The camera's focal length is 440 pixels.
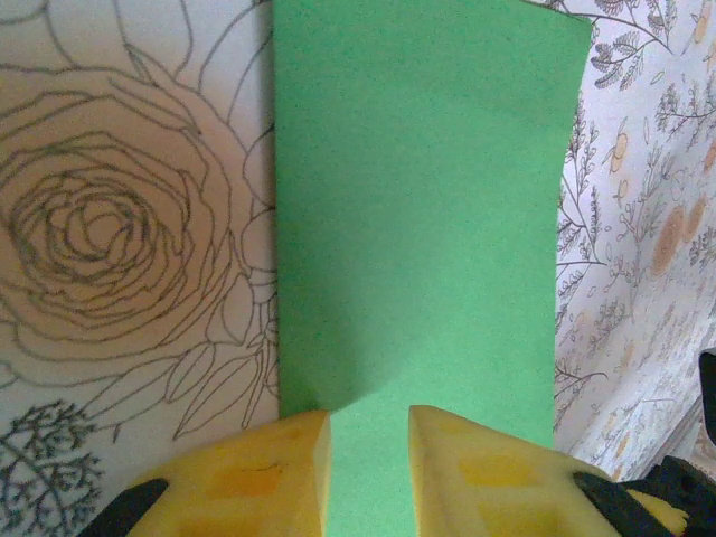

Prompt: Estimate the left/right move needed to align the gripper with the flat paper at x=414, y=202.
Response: Right by 9 mm.

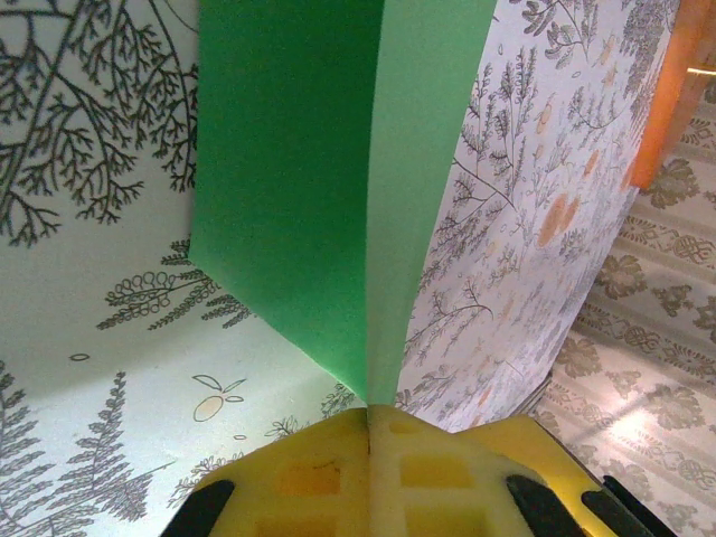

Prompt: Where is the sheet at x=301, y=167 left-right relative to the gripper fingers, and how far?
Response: Left by 12 mm.

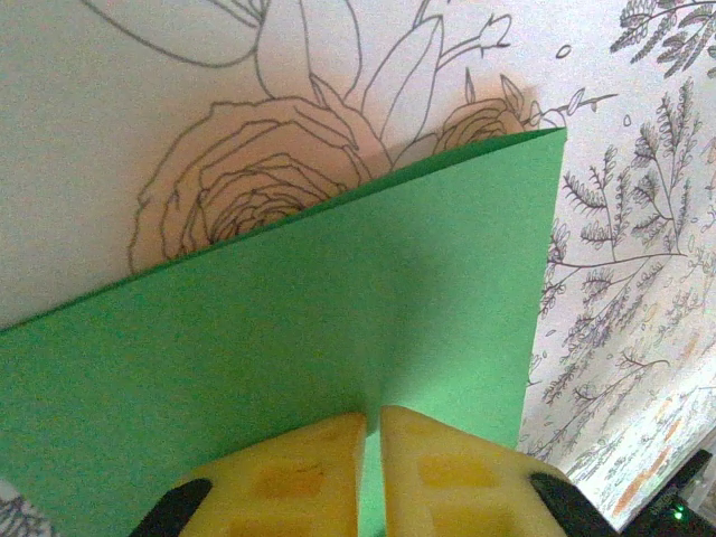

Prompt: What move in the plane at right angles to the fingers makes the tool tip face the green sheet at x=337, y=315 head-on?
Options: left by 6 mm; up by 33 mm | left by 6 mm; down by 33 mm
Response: left by 6 mm; up by 33 mm

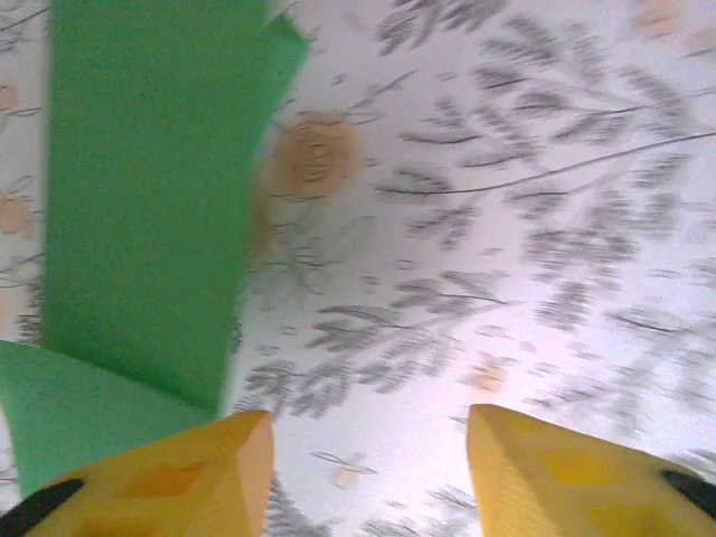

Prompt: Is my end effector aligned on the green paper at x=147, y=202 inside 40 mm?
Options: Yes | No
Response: No

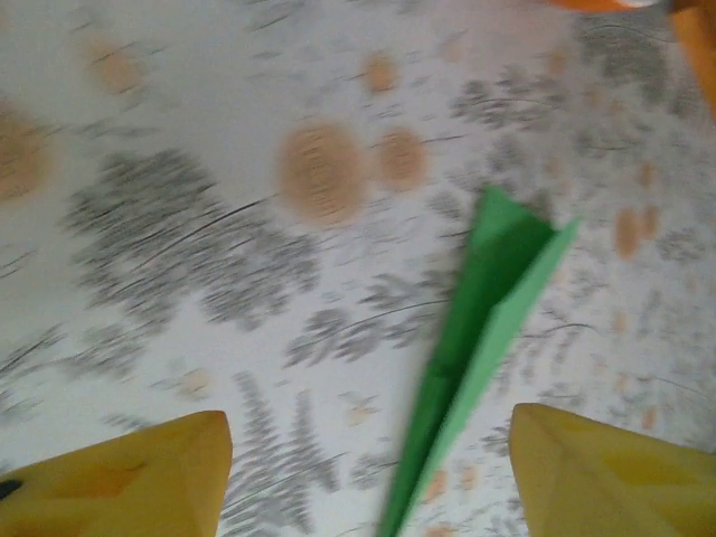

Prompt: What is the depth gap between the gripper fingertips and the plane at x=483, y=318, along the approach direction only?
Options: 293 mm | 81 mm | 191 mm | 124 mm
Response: 124 mm

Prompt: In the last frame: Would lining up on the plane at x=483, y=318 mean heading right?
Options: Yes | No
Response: Yes

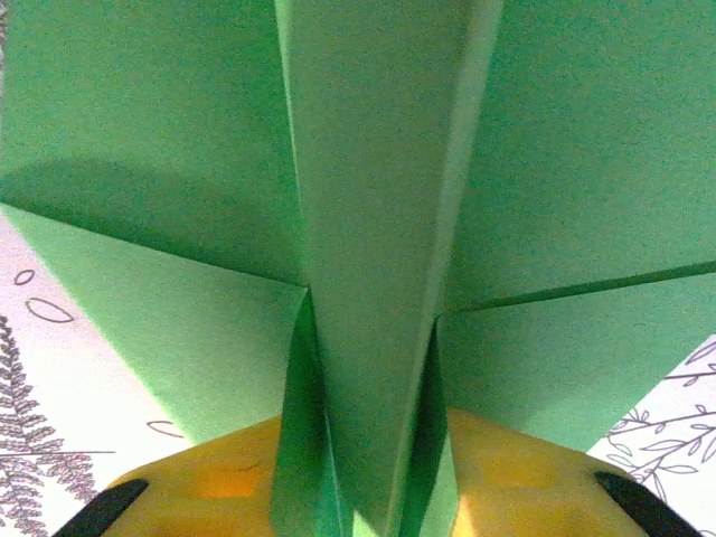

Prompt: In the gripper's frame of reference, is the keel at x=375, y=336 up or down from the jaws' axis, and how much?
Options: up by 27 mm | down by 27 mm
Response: up by 27 mm

